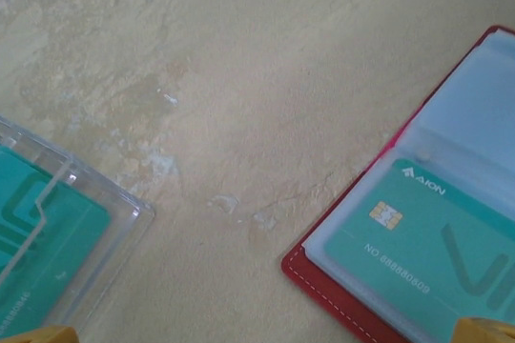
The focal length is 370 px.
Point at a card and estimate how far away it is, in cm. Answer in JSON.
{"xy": [430, 257], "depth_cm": 13.8}
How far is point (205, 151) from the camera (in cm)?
19.5
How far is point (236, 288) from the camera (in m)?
0.16
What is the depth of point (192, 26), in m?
0.24
